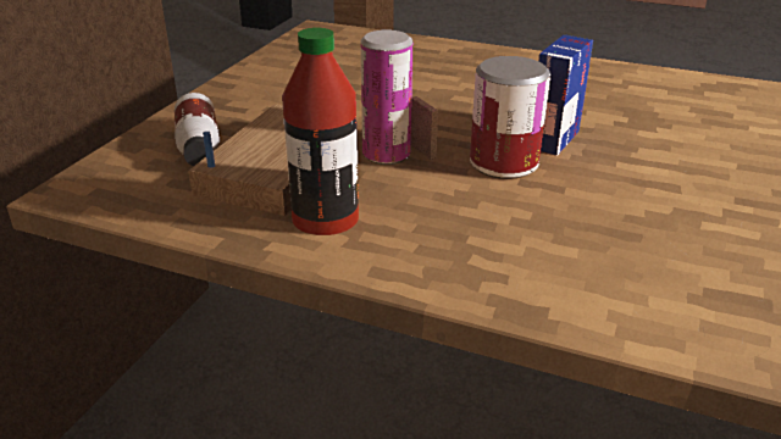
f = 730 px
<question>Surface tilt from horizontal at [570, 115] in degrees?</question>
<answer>90°</answer>
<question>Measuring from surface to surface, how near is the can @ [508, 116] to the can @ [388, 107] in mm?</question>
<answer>65 millimeters</answer>
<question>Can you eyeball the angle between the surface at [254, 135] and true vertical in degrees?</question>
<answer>90°</answer>
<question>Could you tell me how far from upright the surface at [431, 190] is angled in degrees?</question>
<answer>90°</answer>
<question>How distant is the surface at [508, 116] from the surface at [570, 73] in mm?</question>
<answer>95 millimeters</answer>
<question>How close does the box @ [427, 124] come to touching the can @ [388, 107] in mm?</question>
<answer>9 millimeters</answer>
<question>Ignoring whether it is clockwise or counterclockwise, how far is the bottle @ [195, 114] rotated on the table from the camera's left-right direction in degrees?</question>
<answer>75°</answer>
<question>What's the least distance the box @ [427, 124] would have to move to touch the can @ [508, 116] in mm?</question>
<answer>37 millimeters</answer>
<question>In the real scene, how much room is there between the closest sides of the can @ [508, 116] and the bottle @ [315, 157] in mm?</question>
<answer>145 millimeters</answer>
